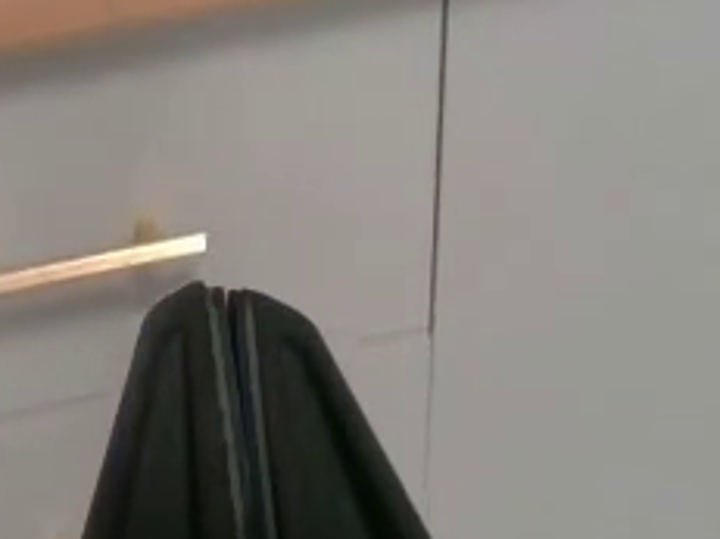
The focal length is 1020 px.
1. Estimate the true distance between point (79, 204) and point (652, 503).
457 mm
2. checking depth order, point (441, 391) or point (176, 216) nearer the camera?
Point (176, 216)
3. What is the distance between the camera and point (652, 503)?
723 mm
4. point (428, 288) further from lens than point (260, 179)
Yep
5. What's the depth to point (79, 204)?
452 mm
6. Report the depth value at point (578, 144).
521 mm
